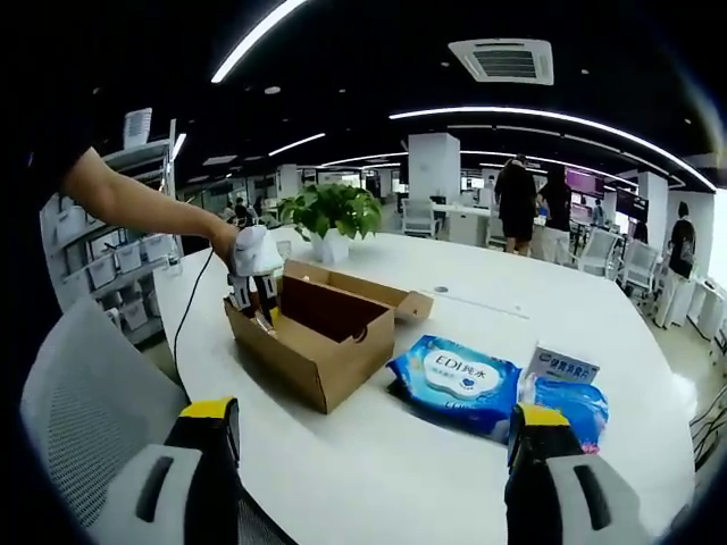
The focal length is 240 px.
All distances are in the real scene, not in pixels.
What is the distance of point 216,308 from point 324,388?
48.9 cm

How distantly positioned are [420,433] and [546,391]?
0.536ft

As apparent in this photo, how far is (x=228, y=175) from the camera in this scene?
4758 millimetres

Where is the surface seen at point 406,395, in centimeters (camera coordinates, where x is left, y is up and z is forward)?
(-4.5, -14.3, 30.9)

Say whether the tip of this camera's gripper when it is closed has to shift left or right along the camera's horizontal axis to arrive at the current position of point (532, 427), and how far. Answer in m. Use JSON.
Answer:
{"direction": "right", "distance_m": 0.053}

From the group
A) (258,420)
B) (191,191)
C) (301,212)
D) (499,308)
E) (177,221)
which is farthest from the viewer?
(191,191)

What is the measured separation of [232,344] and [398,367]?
0.336 meters

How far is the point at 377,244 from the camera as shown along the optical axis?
1.123 meters

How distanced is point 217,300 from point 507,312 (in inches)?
30.95

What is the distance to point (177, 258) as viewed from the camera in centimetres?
87.0

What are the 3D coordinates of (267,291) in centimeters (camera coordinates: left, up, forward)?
(19.0, 0.2, 40.1)

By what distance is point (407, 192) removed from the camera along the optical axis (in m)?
5.467

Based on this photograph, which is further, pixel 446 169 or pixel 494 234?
pixel 446 169

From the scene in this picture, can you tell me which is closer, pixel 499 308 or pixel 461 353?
pixel 461 353

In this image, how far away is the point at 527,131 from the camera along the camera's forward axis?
3.493 m

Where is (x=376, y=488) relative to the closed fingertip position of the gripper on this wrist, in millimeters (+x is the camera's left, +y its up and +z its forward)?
(8, -145, 57)

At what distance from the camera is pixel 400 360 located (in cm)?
31.0

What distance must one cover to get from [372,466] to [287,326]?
0.338 meters

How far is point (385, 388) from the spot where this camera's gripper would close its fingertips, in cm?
21.2

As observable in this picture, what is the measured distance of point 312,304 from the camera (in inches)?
18.22

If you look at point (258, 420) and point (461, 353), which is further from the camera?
point (461, 353)

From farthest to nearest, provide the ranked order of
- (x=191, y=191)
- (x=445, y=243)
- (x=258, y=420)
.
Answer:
(x=191, y=191) → (x=445, y=243) → (x=258, y=420)

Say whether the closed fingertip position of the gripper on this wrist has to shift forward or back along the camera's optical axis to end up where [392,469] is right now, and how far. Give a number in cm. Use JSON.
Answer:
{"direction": "forward", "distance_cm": 7.9}

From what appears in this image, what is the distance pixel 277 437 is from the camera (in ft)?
0.788

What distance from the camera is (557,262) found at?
2.155 metres

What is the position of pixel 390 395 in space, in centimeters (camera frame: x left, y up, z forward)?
(-2.3, -14.3, 31.0)

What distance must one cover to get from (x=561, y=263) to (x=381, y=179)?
183.03 inches
